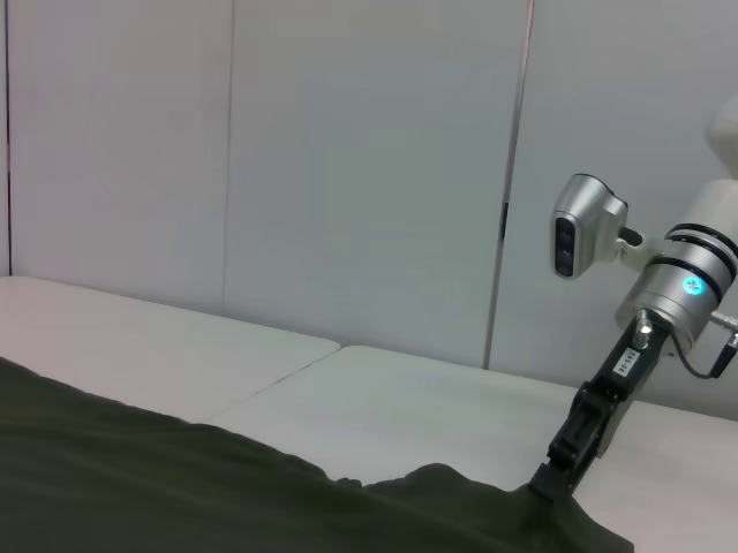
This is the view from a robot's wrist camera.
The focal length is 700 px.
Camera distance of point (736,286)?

69.6 centimeters

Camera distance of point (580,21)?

71.1 centimeters

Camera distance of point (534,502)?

47.3 centimeters

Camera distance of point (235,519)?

45.2 centimeters

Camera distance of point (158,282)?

97.5 centimeters

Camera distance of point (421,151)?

79.5 centimeters

